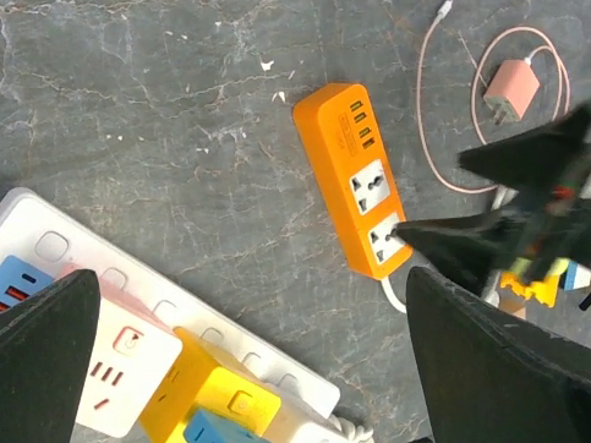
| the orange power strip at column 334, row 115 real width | 5.5 cm |
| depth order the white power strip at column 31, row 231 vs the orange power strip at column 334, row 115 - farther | the orange power strip |
